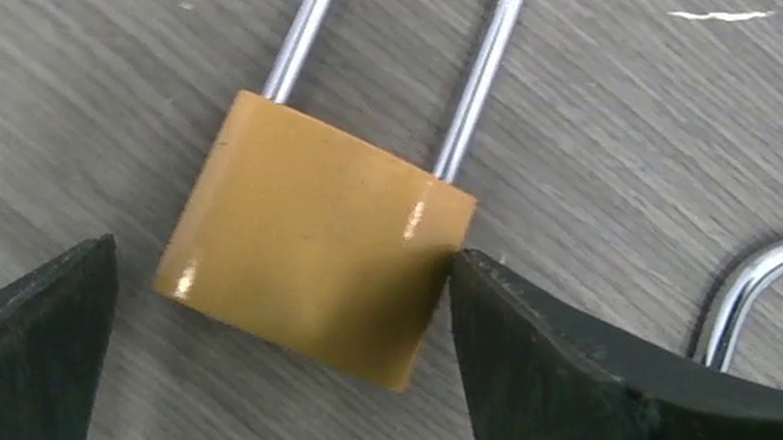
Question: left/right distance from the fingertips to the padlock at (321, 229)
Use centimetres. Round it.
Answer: 1 to the right

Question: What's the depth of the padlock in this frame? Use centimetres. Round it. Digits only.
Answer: 14

